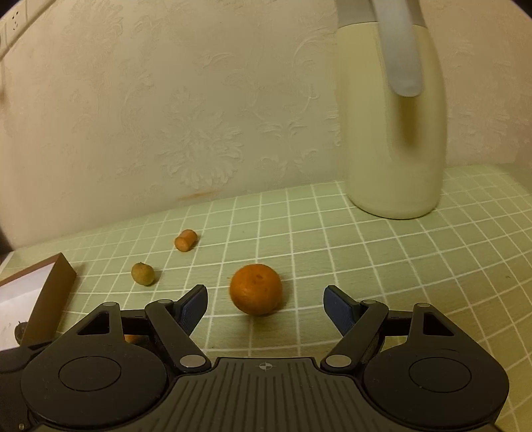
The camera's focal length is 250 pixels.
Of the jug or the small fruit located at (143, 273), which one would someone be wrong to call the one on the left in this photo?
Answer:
The jug
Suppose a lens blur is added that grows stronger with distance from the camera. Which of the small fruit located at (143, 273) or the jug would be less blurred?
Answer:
The jug
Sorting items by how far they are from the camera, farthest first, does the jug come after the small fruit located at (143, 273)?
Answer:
Yes
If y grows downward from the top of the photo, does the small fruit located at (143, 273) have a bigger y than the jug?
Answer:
Yes
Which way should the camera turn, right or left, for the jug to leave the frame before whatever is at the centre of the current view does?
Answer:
Left
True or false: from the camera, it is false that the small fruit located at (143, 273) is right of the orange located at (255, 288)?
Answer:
True
